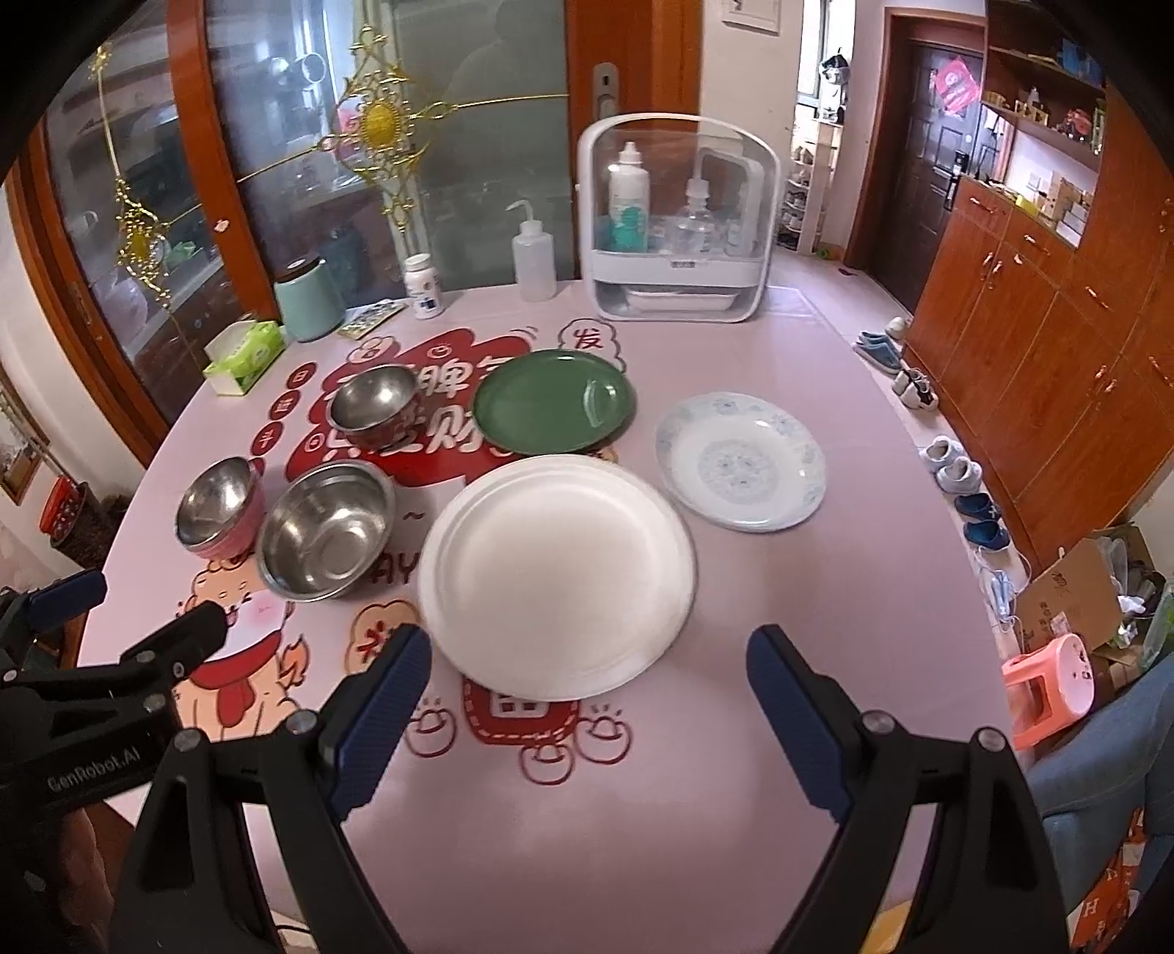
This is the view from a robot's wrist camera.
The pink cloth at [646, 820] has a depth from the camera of 25.6 centimeters.
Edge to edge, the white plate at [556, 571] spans 23.4 centimeters.
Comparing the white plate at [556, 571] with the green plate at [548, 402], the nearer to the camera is the white plate.
